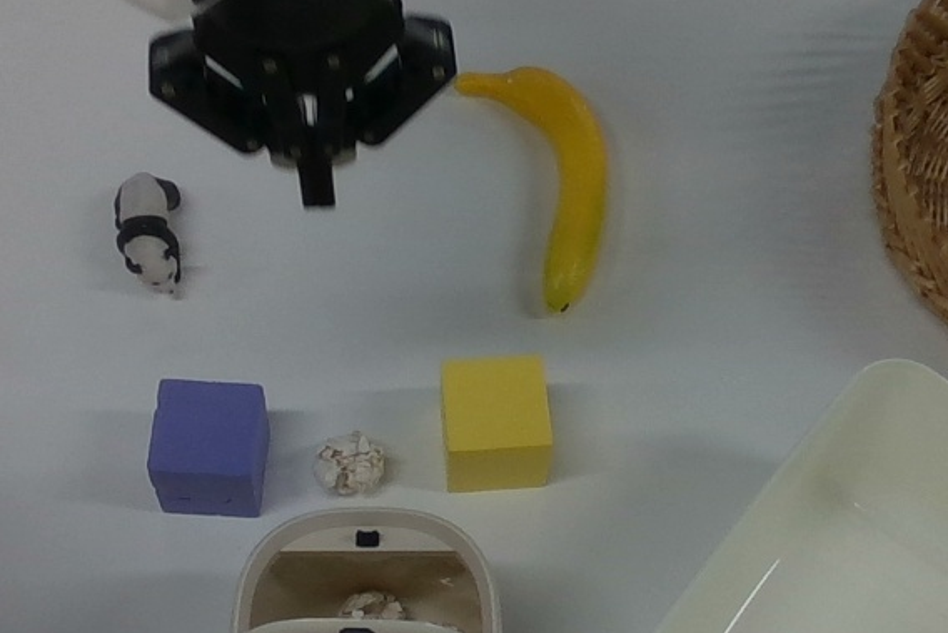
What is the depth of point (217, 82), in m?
0.624
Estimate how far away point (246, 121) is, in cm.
63.0
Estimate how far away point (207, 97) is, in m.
0.613
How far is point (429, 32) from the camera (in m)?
0.609
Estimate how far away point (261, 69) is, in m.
0.587
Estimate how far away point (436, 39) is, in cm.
60.9
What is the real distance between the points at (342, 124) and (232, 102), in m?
0.053
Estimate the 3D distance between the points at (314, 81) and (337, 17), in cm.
6.2
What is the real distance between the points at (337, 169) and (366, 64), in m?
0.071
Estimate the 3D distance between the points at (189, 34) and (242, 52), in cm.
2.4
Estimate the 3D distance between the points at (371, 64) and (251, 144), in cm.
6.7
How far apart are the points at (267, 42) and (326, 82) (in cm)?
4.8
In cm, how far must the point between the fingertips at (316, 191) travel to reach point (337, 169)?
2.6
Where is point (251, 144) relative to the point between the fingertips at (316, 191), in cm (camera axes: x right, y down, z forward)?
-2.2, -1.1, -5.2
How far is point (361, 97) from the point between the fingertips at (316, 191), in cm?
5.9
